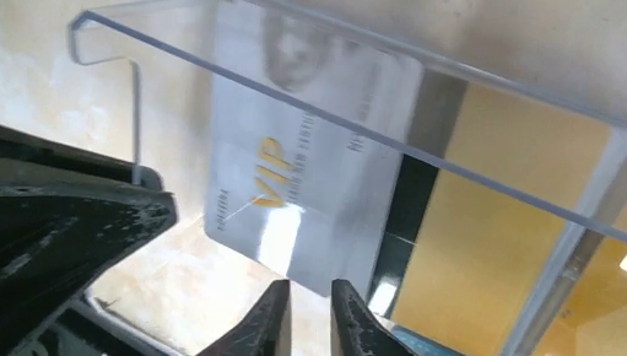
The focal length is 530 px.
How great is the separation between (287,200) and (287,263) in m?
0.03

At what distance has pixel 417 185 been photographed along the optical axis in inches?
6.12

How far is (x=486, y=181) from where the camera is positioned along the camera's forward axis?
0.479 feet

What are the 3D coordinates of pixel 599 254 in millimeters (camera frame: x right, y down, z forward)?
(75, 20, 136)

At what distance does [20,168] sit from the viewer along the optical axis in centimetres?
13.0

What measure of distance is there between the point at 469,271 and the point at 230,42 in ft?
0.33

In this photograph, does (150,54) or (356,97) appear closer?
(356,97)

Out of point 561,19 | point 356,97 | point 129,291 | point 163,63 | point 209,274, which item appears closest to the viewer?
point 561,19

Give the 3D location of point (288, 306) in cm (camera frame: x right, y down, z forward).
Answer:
(-0.6, 3.1, 12.7)

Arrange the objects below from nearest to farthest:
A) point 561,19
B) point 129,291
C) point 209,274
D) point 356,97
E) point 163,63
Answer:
point 561,19 < point 356,97 < point 163,63 < point 209,274 < point 129,291

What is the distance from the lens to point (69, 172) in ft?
0.47

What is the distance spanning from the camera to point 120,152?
224 mm

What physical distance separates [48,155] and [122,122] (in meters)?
0.07

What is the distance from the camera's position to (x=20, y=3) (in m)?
0.21

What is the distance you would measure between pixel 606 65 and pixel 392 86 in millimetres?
54

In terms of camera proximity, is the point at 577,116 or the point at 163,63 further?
the point at 163,63

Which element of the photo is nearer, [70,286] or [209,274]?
[70,286]

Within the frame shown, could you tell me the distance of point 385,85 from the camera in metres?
0.15

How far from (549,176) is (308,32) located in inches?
3.13

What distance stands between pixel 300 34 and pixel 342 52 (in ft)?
0.05

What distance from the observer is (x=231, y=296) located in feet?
0.76

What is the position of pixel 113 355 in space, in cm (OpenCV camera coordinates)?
(-11.3, 10.1, 29.6)

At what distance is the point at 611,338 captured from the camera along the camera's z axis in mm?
142
